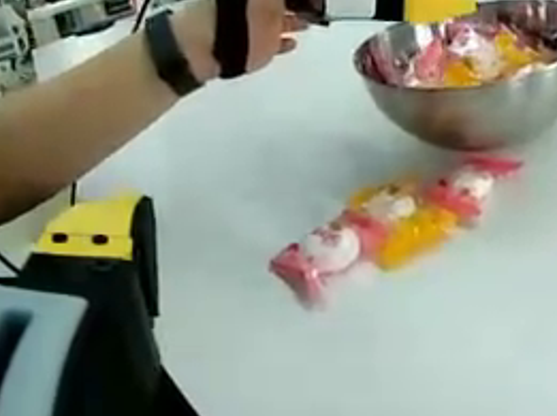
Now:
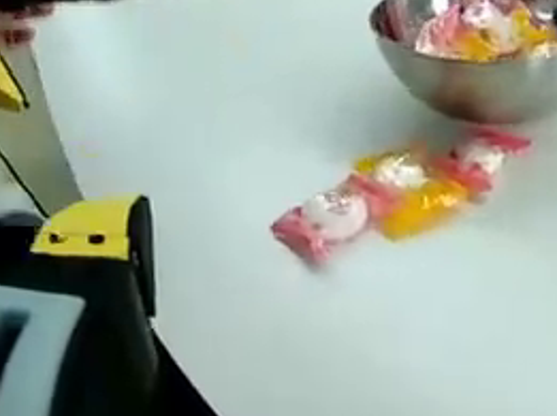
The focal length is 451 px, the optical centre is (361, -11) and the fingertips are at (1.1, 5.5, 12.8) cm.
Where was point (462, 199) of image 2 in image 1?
[452, 225]
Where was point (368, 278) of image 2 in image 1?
[363, 308]
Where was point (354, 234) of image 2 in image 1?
[348, 266]
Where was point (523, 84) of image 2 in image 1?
[506, 106]
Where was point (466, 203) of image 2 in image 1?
[456, 229]
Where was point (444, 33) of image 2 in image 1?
[428, 65]
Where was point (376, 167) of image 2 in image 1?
[369, 201]
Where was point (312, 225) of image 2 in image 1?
[307, 258]
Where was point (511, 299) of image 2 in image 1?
[500, 321]
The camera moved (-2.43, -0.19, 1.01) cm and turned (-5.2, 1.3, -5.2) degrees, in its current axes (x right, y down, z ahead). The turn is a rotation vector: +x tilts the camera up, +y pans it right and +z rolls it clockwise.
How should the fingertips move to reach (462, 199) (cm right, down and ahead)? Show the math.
Match in image 1: (452, 225)
Lens distortion: noticeable, but triangulation still works here
With the camera's turn undone = (452, 225) rotated by (5.2, -1.3, 5.2) degrees = (419, 181)
Disparity in x = 419 - 462 = -43 px
Pixels from centre = 419 - 361 = 58 px
Depth = (focal length · move right - pixels from centre · move ahead) / disparity = (451 · (-2.43) - 58 · 1.01) / (-43) = (-1095.93 - 58.58) / (-43) = -1154.51 / (-43) = 26.8 cm
Right of the camera ≈ 6.6 cm
Down from the camera ≈ 13.8 cm
From the fingertips = (right, down, depth) - fingertips = (6.6, 13.8, 26.8) - (1.1, 5.5, 12.8) = (5.5, 8.3, 14.0) cm
Between the fingers? no
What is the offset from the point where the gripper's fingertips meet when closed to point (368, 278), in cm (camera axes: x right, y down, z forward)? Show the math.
Match in image 1: (363, 308)
Lens distortion: too large to triangulate
Estimated depth ≈ 21.6 cm
Right of the camera ≈ 0.4 cm
Down from the camera ≈ 16.3 cm
From the fingertips = (right, down, depth) - fingertips = (0.4, 16.3, 21.6) - (1.1, 5.5, 12.8) = (-0.7, 10.8, 8.8) cm
Between the fingers? no
